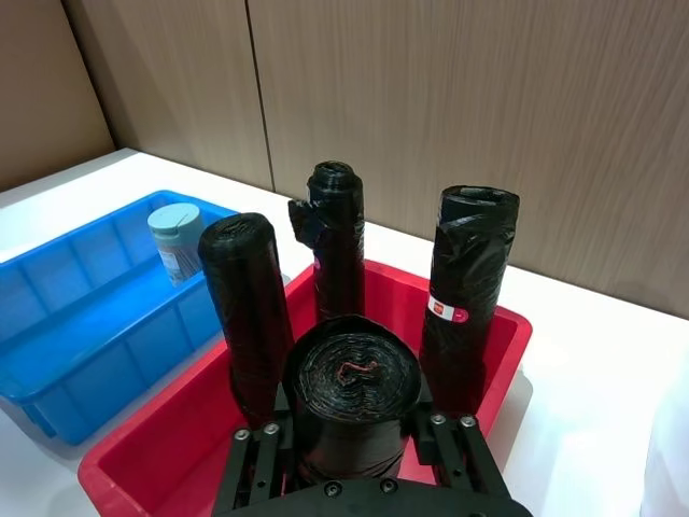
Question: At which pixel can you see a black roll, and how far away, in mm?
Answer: column 350, row 397, 134 mm

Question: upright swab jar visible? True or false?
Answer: true

